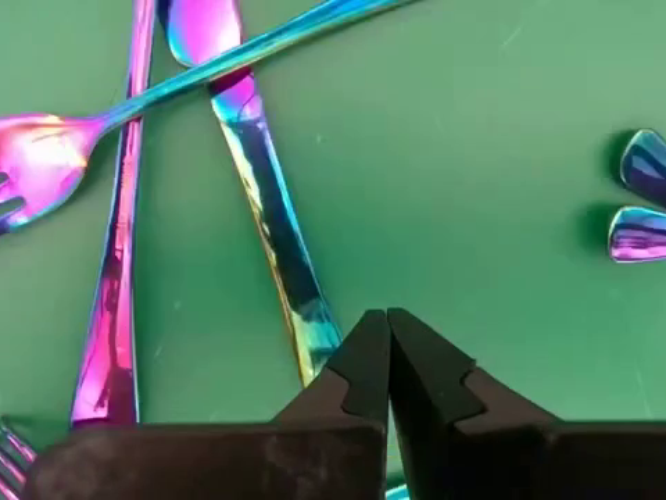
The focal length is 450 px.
d(the knife at (262, 182), the fork at (11, 167)):
0.066 m.
pixel (24, 52) vs pixel (564, 315) farther:
Pixel (564, 315).
pixel (2, 207) ↔ pixel (243, 324) distance:
0.073 m.
